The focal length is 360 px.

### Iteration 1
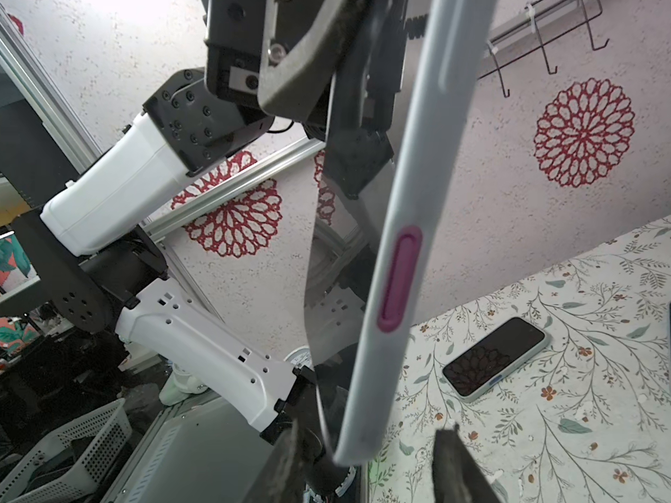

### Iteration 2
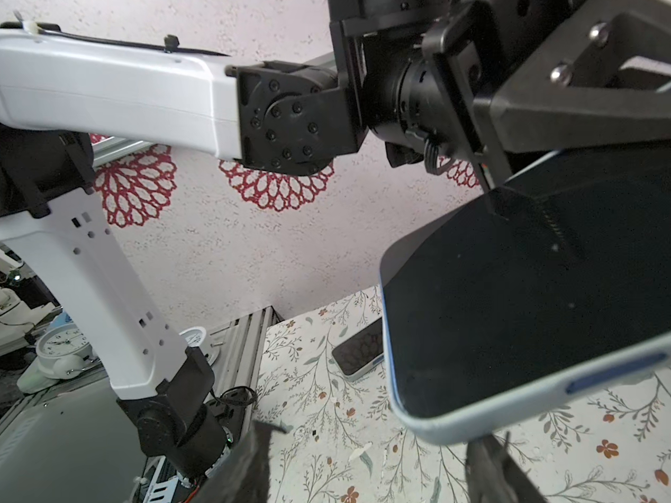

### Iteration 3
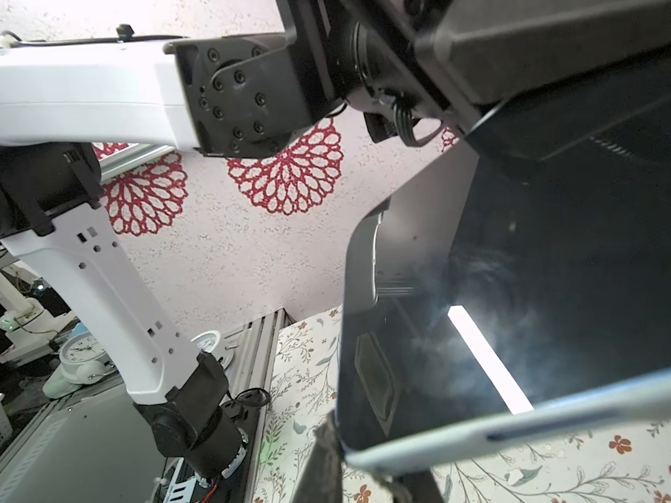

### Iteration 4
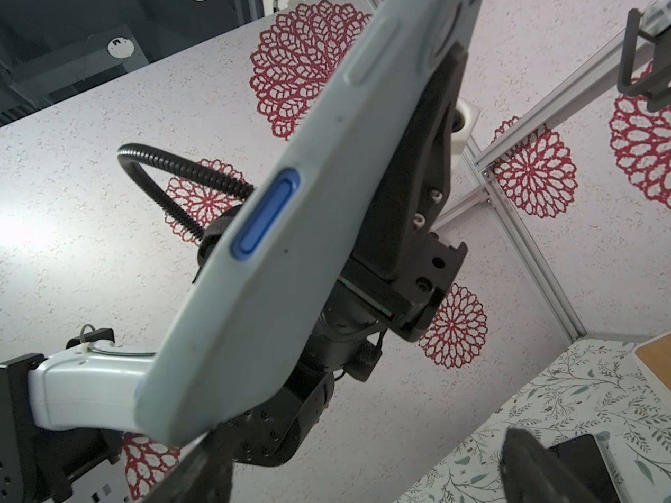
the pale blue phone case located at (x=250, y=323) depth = 7.8 cm.
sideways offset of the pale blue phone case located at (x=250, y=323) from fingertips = 2.7 cm left.
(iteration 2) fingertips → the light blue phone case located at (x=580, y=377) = 5.5 cm.
